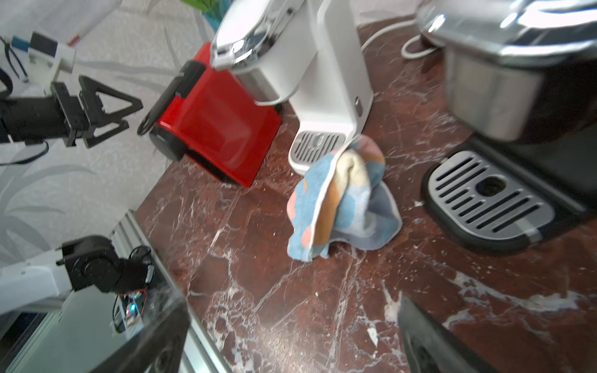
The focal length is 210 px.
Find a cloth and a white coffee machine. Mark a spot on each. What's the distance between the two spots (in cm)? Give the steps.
Cloth: at (340, 206), depth ≈ 25.2 cm
White coffee machine: at (287, 45), depth ≈ 22.9 cm
Offset across the image ≈ 17.8 cm
Depth offset = 25.2 − 22.9 = 2.3 cm
Total distance = √(offset across the image² + depth offset²) = √(17.8² + 2.3²) = 17.9 cm
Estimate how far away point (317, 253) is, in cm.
23.5
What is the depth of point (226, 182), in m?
0.50
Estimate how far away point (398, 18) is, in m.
0.47
